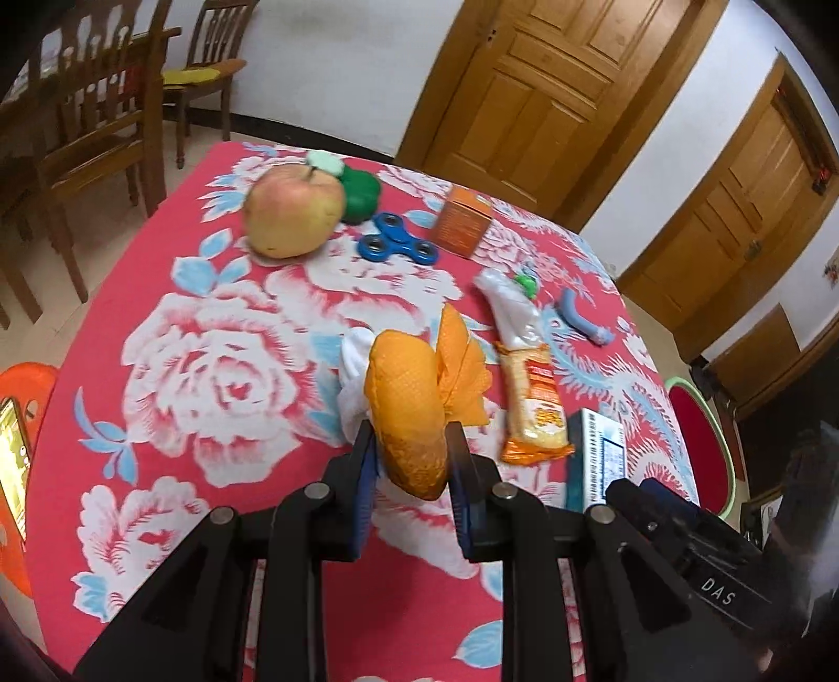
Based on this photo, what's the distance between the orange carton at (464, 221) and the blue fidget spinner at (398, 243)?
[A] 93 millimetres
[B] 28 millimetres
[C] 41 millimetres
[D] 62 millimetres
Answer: [D]
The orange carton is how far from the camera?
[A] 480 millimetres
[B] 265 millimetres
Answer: [B]
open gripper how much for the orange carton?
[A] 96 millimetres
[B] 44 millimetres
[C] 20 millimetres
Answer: [B]
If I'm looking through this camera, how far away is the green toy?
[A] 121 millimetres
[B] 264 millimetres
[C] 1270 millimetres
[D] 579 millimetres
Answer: [B]
